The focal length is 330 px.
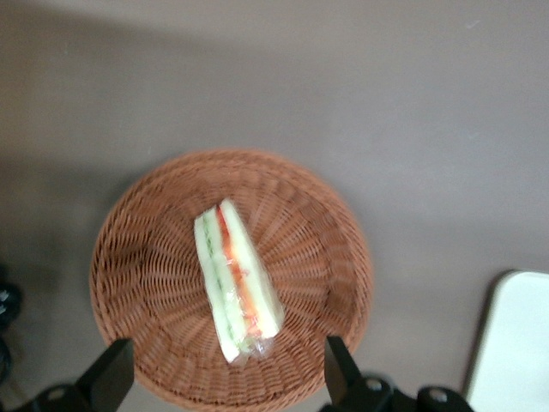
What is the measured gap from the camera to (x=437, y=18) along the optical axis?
367 mm

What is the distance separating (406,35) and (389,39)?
0.02 metres

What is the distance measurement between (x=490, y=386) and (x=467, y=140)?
315mm

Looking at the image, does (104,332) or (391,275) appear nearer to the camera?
(104,332)

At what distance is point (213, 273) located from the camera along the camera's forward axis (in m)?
0.30

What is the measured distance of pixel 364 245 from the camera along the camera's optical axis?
1.114ft

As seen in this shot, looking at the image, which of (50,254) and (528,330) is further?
(528,330)

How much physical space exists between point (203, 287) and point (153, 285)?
5.7cm

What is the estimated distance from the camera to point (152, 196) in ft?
1.12

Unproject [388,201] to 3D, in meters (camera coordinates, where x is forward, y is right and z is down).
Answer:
(0.392, 0.131, -0.011)

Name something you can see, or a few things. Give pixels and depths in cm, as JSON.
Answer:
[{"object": "sandwich", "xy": [236, 278], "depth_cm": 29.2}, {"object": "basket", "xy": [136, 265], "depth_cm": 37.2}]

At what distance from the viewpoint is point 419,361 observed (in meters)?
0.42

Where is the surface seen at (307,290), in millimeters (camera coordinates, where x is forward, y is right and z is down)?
(387, 36, 93)

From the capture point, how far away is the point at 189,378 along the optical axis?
374 millimetres

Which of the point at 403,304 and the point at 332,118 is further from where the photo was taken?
the point at 403,304

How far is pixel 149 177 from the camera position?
1.084 feet

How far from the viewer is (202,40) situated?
0.36 metres

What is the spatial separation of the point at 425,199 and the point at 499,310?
172 millimetres
